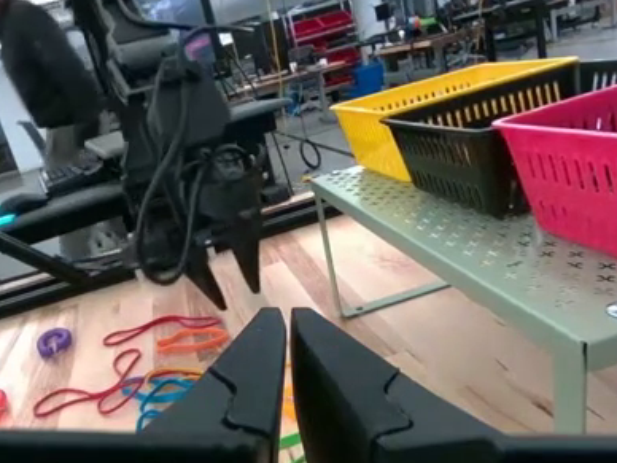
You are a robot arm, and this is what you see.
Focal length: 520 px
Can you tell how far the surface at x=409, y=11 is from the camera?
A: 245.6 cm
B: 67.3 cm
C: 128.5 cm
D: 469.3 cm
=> D
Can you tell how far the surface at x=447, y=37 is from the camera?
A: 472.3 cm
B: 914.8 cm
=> A
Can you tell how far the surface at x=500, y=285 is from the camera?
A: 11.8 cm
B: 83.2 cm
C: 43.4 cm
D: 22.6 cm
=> D
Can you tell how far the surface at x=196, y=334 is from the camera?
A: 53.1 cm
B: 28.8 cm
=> A
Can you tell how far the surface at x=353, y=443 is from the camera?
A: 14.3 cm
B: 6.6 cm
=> B
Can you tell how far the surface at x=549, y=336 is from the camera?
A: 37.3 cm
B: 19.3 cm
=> B
